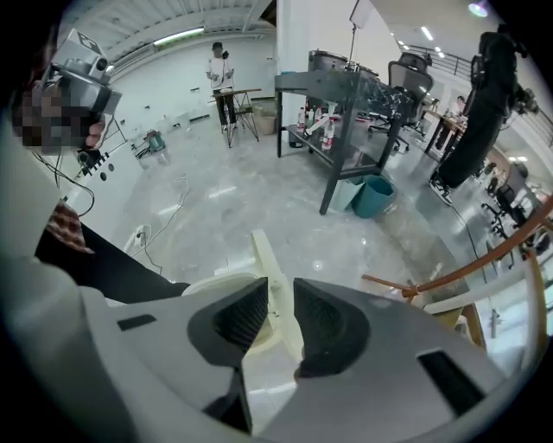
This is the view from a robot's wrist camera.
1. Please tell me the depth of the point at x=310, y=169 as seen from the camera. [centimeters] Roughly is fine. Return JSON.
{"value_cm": 136}
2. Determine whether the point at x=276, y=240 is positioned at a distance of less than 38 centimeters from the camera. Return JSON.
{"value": false}
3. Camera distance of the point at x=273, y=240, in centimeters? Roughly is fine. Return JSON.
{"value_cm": 84}
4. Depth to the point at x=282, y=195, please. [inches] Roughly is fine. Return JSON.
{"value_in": 43}
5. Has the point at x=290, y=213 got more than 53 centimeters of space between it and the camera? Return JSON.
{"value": true}
